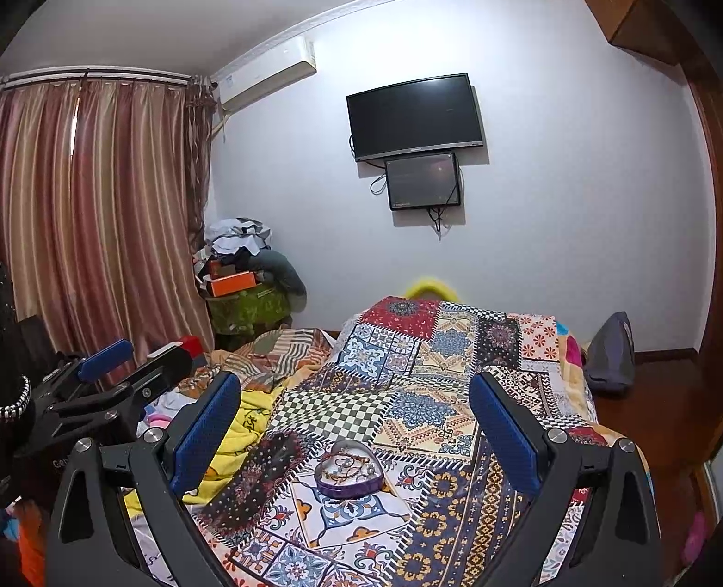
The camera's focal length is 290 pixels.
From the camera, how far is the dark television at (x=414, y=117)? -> 4.3 ft
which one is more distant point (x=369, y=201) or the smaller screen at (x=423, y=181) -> Point (x=369, y=201)
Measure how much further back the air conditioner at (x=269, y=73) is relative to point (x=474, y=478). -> 3.9 ft
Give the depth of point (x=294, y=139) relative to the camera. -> 5.6 ft
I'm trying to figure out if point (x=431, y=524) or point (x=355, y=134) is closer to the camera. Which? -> Point (x=431, y=524)
